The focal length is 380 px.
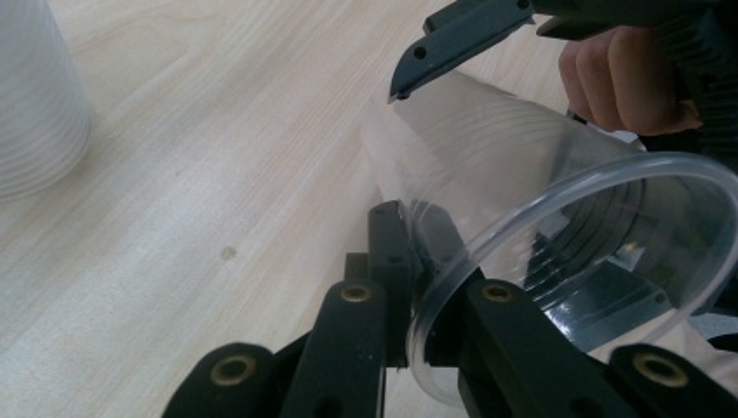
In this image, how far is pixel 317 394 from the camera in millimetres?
50

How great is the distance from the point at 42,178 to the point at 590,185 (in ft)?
0.601

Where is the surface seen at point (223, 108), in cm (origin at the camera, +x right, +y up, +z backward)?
(-7.5, 5.2, -19.3)

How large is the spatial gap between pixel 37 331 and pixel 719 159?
0.747 feet

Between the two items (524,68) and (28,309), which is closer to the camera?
(28,309)

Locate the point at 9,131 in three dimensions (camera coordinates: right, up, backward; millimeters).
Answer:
(-113, 24, -118)

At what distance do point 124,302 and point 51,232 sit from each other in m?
0.039

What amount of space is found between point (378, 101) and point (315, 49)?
0.051m

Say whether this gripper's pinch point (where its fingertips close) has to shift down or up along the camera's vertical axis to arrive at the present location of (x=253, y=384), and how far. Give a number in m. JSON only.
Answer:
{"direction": "down", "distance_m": 0.017}

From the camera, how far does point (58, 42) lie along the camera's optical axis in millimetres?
122

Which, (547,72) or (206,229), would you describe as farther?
(547,72)

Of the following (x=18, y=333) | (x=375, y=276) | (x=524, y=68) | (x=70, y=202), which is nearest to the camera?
(x=375, y=276)

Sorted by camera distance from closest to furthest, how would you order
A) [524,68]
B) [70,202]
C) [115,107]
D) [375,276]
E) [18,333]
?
[375,276] → [18,333] → [70,202] → [115,107] → [524,68]

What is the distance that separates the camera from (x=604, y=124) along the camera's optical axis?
0.501 ft

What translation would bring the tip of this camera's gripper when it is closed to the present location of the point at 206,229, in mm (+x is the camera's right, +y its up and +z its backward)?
(-82, -1, -55)

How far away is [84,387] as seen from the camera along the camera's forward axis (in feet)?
0.435

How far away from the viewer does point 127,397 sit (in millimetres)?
136

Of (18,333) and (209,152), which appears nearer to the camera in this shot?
(18,333)

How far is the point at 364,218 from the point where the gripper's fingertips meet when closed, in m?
0.091

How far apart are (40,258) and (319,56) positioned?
172 mm

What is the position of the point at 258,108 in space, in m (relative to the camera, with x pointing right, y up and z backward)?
(-0.059, 0.054, -0.202)

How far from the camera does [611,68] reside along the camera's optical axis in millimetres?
135

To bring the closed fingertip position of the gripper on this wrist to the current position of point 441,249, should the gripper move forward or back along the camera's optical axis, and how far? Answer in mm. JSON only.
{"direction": "back", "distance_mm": 30}

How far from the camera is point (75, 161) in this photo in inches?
6.06

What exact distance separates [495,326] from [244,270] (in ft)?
0.430

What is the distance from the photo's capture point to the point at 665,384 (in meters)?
0.052

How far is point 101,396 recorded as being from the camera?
0.133 meters
